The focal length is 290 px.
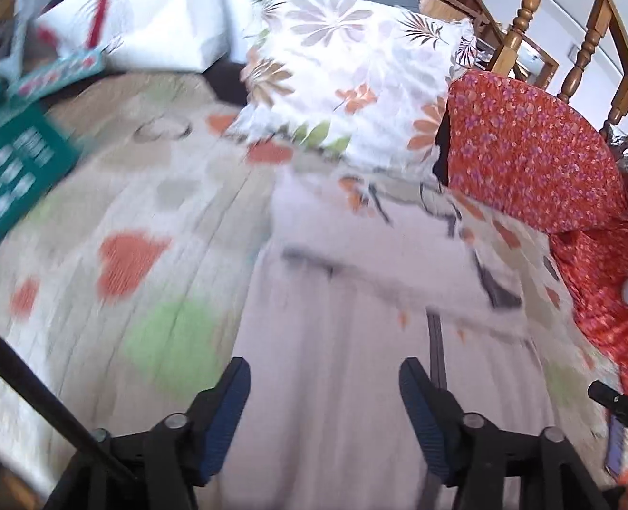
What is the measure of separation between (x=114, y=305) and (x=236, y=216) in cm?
18.7

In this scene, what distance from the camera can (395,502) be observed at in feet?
0.566

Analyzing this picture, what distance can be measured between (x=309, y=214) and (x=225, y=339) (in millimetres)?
227

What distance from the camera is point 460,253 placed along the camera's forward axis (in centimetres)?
44.3

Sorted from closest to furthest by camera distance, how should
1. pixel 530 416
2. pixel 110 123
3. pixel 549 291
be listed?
pixel 530 416, pixel 110 123, pixel 549 291

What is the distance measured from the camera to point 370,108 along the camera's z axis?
499mm

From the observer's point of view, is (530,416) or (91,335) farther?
(530,416)

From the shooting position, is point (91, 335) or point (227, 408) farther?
point (91, 335)

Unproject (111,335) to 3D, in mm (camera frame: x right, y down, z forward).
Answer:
(-177, 64, 202)

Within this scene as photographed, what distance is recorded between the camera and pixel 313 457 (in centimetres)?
19.0

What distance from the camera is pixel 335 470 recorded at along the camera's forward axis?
7.33 inches

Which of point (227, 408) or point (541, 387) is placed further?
point (541, 387)

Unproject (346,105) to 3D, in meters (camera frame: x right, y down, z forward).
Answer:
(0.058, -0.283, 0.496)

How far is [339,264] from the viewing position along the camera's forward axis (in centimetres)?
35.7

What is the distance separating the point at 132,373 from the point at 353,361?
0.661ft

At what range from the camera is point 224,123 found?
0.516 m

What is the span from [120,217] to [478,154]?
0.734m

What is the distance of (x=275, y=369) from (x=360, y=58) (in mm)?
547

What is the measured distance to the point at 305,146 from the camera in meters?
0.532

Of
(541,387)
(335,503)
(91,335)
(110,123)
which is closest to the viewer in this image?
(335,503)

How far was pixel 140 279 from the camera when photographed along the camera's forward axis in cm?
24.9

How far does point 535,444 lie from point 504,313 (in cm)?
39.2

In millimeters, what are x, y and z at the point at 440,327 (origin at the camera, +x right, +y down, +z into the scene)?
(154, 86, 323)
